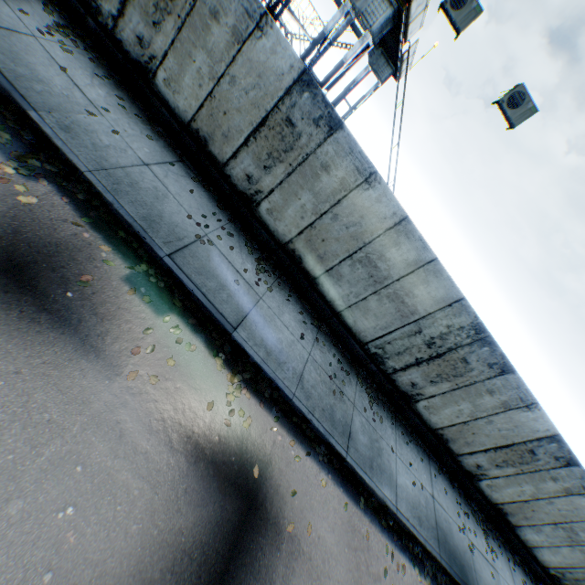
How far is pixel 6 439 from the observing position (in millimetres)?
2924

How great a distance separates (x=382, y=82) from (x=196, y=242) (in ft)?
58.2

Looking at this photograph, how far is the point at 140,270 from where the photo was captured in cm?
504

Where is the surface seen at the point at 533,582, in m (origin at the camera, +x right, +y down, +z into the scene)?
(8.66, 10.43, 10.52)

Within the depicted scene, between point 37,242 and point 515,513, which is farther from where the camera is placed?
point 515,513

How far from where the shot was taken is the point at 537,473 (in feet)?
28.6

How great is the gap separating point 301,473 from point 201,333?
10.5 feet

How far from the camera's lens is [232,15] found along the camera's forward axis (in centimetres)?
583

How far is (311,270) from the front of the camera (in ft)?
25.7

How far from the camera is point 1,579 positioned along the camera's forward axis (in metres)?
2.50

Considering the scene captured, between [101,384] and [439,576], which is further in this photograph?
[439,576]

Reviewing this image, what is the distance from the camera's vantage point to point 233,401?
512 cm

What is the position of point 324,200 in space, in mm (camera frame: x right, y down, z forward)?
(748, -2178, 6934)

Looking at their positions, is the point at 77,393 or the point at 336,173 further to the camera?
the point at 336,173

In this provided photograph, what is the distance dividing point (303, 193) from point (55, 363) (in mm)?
5671

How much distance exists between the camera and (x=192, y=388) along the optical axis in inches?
184

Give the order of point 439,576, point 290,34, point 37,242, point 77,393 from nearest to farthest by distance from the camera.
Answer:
point 77,393
point 37,242
point 439,576
point 290,34

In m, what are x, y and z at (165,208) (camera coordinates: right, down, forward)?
(-2.58, -1.71, 5.96)

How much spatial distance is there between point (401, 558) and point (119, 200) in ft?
30.3

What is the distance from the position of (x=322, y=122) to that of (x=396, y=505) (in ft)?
28.7

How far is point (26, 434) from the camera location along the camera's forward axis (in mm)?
3039

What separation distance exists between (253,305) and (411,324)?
13.9 ft

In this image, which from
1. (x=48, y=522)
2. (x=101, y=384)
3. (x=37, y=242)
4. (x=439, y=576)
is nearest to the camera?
(x=48, y=522)
